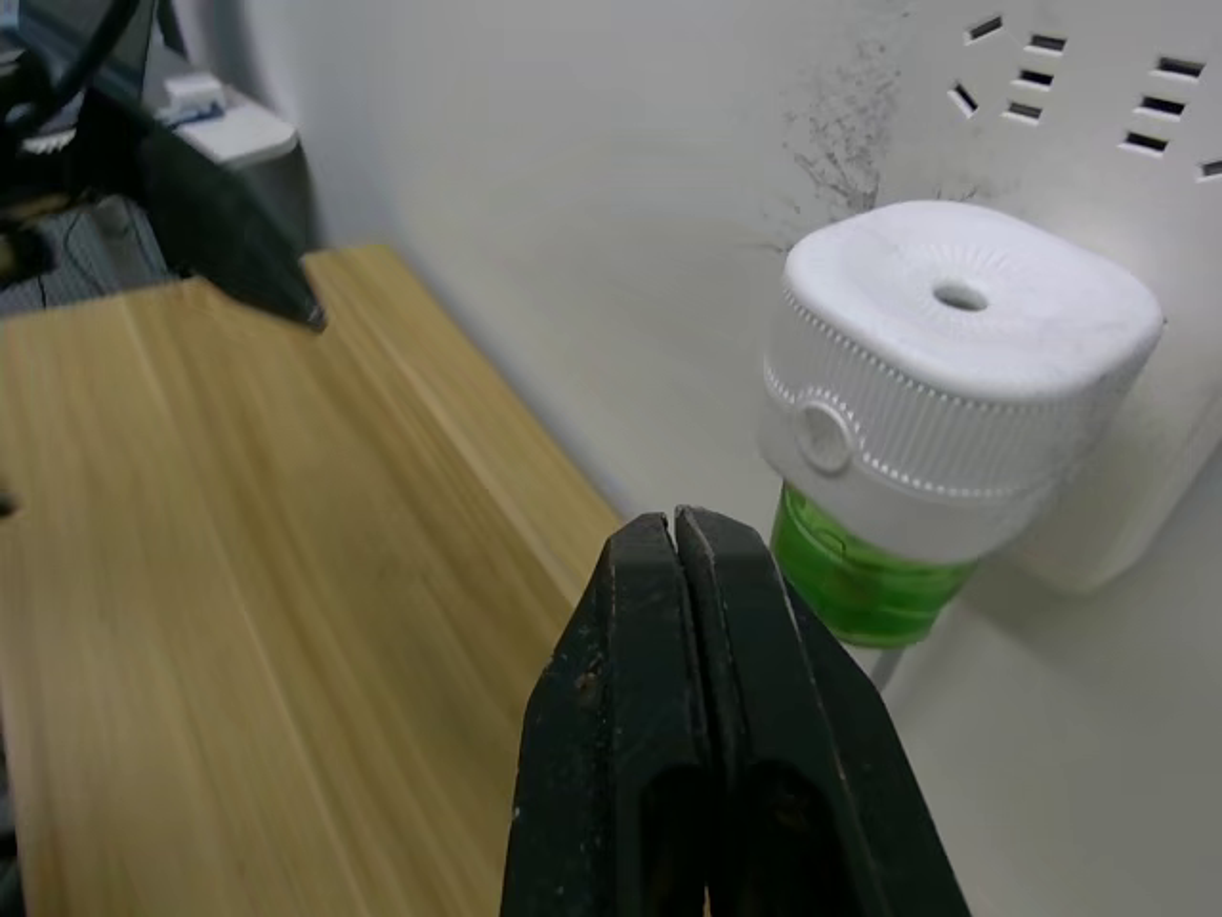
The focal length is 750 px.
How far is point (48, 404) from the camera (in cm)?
43.8
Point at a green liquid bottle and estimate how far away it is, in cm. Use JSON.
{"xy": [881, 600], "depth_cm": 15.2}
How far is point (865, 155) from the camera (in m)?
0.217
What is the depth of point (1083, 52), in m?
0.136
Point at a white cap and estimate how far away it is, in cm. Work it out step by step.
Pixel: (957, 352)
Opposite edges: (785, 278), (1081, 456)
Size in pixels = √((1081 - 785)² + (456 - 278)²) = 345 px
Physical size ≈ 5.8 cm
Distance = focal length × physical size / size in pixels = 750 × 5.8 / 345 = 12.6 cm
